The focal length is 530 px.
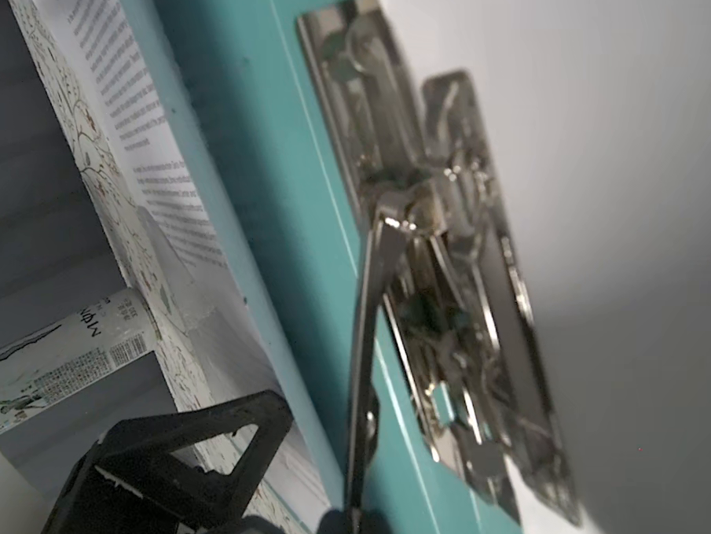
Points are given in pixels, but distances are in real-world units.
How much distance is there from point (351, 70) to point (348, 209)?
30mm

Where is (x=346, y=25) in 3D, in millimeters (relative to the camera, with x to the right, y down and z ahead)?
(-1, -32, 73)

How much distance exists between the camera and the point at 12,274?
51.1 cm

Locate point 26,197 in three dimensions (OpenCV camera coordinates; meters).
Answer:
(-0.309, -0.062, 0.498)

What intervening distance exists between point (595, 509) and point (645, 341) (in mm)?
34

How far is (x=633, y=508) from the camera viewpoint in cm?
7.6

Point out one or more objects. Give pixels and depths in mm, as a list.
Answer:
- thin clip lever (365, 333): 89 mm

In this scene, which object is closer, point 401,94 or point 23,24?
point 401,94

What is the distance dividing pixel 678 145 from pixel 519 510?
74 millimetres

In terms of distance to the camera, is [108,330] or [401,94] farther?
[108,330]

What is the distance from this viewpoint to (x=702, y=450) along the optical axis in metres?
0.06

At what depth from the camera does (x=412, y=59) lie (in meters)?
0.07

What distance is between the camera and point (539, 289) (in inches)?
2.78

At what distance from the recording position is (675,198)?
5.1 centimetres

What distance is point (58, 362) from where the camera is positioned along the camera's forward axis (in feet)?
1.38

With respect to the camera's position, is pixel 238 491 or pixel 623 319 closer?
pixel 623 319

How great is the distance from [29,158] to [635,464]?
55.2 cm

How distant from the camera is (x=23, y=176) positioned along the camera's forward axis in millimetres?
492
